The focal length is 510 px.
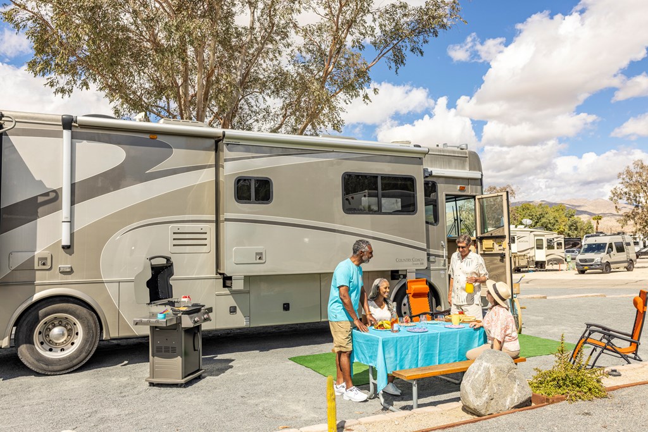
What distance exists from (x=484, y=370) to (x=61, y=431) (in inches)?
149

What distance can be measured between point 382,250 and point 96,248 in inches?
166

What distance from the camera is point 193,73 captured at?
16.0 meters

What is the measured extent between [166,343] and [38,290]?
1835mm

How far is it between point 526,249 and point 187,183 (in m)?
25.8

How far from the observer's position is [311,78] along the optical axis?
53.5 feet

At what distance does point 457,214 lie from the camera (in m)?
10.2

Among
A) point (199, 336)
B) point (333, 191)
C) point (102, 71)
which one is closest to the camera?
point (199, 336)

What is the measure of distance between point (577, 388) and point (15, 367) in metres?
6.85

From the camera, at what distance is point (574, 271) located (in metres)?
29.4

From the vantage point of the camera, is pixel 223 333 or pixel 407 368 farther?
pixel 223 333

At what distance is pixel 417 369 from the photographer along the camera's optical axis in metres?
4.98

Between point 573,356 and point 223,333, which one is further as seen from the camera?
point 223,333

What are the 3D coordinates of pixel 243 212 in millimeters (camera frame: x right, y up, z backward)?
(-1138, 45, -7289)

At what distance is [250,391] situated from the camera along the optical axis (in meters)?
5.69

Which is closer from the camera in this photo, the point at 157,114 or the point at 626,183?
the point at 157,114

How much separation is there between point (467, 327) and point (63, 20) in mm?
12468

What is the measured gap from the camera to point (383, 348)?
4949 mm

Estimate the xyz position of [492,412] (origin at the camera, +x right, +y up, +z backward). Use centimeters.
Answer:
(149, -173, -453)

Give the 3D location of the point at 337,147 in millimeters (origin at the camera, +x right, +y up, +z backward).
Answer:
(214, 1084, -8055)

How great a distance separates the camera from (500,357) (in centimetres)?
467

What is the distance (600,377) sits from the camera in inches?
218

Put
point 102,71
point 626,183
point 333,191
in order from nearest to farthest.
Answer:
point 333,191 < point 102,71 < point 626,183
